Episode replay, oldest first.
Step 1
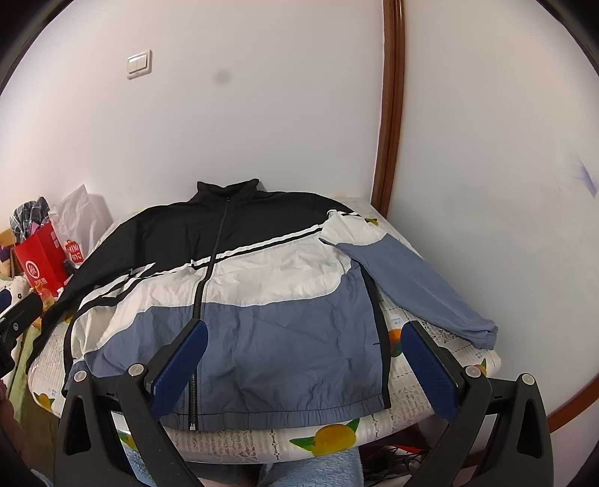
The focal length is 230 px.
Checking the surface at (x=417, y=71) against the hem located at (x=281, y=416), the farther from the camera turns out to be the surface at (x=417, y=71).
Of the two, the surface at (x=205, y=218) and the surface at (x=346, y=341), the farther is the surface at (x=205, y=218).
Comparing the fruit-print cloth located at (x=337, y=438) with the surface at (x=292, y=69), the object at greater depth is the surface at (x=292, y=69).
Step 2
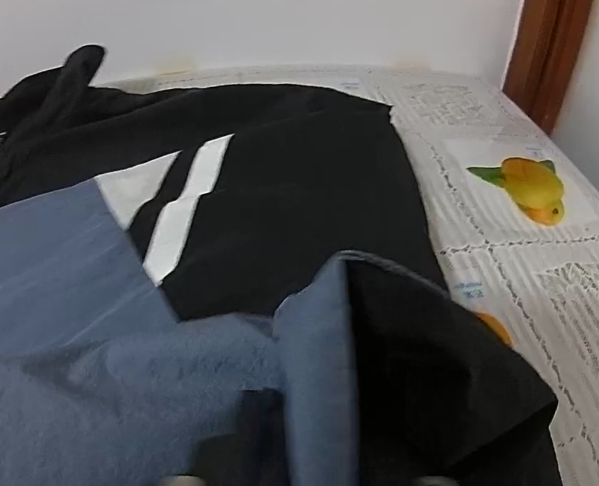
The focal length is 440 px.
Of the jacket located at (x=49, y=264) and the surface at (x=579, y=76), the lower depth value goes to the jacket located at (x=49, y=264).
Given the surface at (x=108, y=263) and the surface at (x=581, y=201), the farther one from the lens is the surface at (x=581, y=201).
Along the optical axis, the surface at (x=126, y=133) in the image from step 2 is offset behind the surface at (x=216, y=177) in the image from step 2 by 4.5 cm.
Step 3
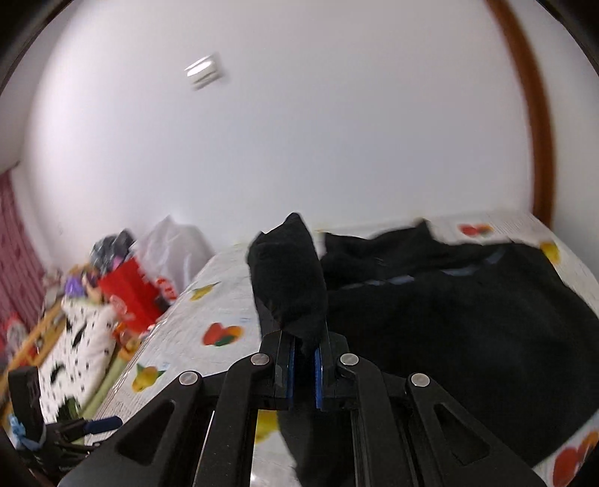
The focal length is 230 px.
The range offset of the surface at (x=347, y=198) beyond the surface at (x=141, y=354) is 21.2 cm.
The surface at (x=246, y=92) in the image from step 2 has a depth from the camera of 32.0 cm.
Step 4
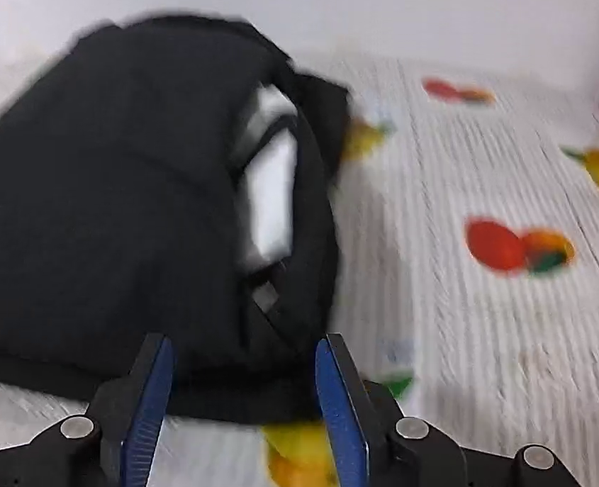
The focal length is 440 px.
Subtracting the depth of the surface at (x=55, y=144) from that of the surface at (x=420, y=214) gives 4.8 cm.
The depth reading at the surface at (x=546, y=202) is 30.2 cm.
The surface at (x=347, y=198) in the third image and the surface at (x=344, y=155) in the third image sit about 10.5 cm from each other.
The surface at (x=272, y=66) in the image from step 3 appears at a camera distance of 38.3 cm.
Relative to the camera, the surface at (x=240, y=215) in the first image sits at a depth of 63.1 cm.
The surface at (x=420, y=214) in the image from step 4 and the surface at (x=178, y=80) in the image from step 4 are 18.6 cm apart.
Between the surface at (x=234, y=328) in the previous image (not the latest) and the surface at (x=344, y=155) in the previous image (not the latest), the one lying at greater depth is the surface at (x=344, y=155) in the previous image (not the latest).
